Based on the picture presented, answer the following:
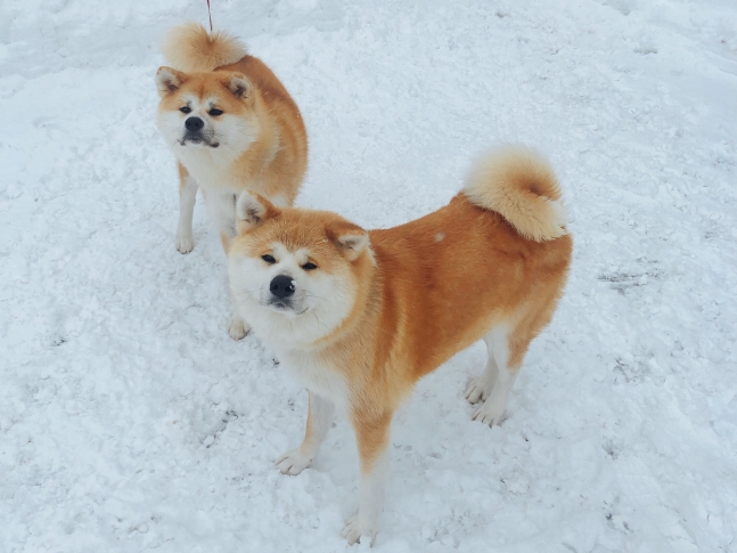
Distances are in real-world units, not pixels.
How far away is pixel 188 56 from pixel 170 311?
2116 millimetres

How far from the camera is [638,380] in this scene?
3574 mm

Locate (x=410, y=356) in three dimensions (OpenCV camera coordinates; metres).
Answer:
(0.22, 0.41, 2.73)

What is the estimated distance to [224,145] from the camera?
3433mm

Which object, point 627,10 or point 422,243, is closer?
point 422,243

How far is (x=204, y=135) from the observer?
3.35 m

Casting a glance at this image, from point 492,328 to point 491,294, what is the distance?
0.31 m

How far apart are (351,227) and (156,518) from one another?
1.94 m

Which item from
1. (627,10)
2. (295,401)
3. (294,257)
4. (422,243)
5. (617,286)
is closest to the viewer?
(294,257)

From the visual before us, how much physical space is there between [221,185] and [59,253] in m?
1.64

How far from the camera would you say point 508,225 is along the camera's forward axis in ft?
9.57

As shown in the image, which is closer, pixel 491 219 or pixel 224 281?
pixel 491 219

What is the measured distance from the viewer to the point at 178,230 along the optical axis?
14.6 ft

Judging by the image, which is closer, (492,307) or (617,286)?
(492,307)

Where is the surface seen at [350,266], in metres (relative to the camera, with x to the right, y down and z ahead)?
(-0.08, -0.05, 2.41)

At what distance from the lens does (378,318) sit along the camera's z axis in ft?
8.34

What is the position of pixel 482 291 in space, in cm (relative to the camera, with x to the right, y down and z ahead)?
(60, 8, 279)

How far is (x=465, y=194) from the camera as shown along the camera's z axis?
305 centimetres

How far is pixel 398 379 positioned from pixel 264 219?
1.04m

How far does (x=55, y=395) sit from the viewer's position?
133 inches

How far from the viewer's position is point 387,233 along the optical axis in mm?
2875

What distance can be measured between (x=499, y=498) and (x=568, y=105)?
4437 millimetres

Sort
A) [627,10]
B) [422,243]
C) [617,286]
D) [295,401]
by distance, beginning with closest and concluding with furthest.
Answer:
1. [422,243]
2. [295,401]
3. [617,286]
4. [627,10]
